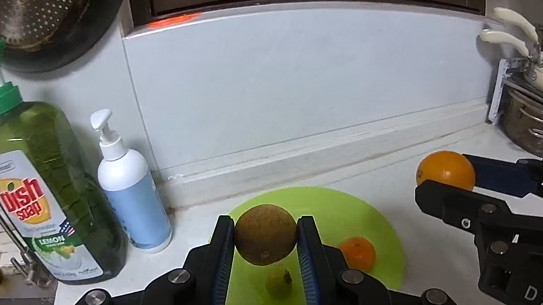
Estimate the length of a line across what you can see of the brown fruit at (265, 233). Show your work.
Actual size ≈ 2.6 cm
Edge pixels: (264, 266), (267, 203)
Apparent size = √((267 - 264)² + (266 - 203)²) = 63 px
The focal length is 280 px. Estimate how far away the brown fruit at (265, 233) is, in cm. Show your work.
Distance from the camera = focal length × actual size / apparent size = 280 × 2.6 / 63 = 11.6 cm
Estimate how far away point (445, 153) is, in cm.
13.2
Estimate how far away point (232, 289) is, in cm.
26.3
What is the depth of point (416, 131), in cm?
46.7
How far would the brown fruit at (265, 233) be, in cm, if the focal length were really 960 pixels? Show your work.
Distance from the camera = focal length × actual size / apparent size = 960 × 2.6 / 63 = 39.6 cm
